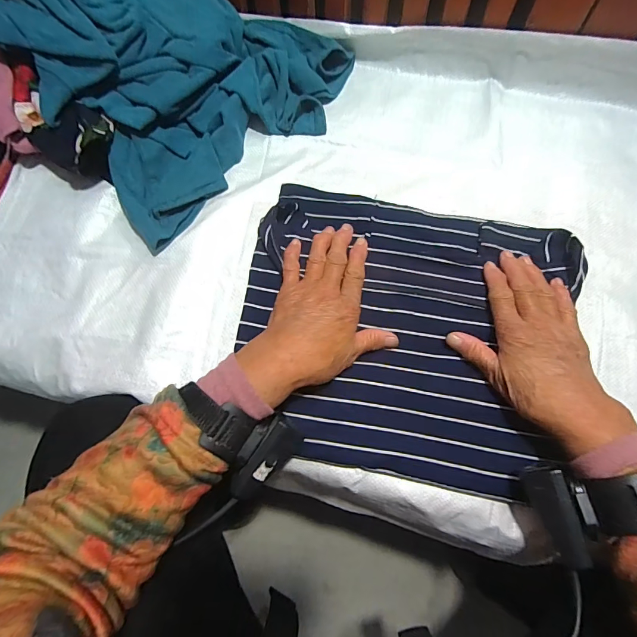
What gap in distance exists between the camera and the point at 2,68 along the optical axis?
404 millimetres

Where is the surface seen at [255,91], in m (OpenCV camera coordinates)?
(-0.070, -0.258, 0.427)

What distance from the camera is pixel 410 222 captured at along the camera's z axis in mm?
426

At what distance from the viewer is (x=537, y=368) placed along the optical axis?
1.068ft

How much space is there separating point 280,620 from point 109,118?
53.4 cm

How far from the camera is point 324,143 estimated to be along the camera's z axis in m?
0.456

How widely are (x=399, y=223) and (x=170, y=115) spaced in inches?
11.16

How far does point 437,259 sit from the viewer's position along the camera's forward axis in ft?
1.350

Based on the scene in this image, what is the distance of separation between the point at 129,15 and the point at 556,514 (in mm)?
597

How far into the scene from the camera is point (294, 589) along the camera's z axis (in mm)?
707

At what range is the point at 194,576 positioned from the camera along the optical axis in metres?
0.359

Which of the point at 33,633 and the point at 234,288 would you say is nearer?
the point at 33,633

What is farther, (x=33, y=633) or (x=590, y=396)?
(x=590, y=396)

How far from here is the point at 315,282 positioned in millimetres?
378

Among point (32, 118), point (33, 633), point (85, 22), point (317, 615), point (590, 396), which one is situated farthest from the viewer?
point (317, 615)

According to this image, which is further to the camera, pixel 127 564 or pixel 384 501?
pixel 384 501

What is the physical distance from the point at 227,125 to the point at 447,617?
82.3 cm

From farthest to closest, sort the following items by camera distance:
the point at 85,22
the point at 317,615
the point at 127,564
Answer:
the point at 317,615 → the point at 85,22 → the point at 127,564

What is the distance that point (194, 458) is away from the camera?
0.289m

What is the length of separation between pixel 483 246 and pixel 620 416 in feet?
0.638

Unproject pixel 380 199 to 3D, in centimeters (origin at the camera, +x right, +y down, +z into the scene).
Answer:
(7.0, -13.5, 43.0)

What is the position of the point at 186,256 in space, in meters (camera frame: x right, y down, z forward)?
(-0.141, -0.068, 0.419)

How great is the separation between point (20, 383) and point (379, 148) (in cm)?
46.3
